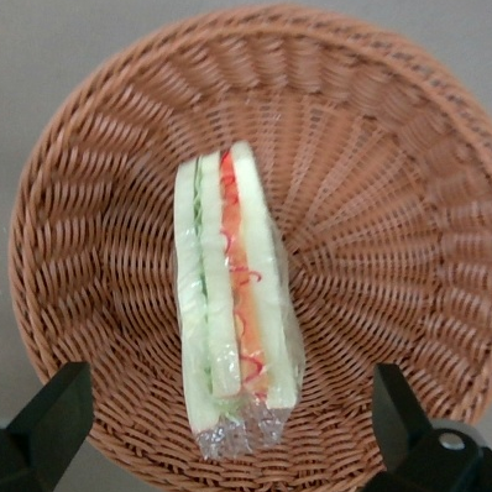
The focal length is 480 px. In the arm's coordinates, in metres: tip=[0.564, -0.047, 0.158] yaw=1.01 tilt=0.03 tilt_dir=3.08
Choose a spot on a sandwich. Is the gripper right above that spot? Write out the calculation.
Sandwich: at (233, 284)
Going straight down, the gripper lands at: (245, 317)
Gap right in the image: about -0.007 m
Gap up in the image: about 0.012 m
Image right, in the arm's axes = (cos(yaw), sin(yaw)) = (cos(1.01), sin(1.01)) = (0.532, 0.847)
Image up, in the arm's axes = (-sin(yaw), cos(yaw)) = (-0.847, 0.532)
Move = gap right * image right + gap up * image up = -0.007 * (0.532, 0.847) + 0.012 * (-0.847, 0.532) = (-0.014, 0.000) m
Goal = tip + move = (0.564, -0.047) + (-0.014, 0.000) = (0.550, -0.047) m
Distance to move = sqrt((-0.014)^2 + 0.000^2) = 0.014 m
Lined up (within 0.02 m)? 0.014 < 0.02, so yes
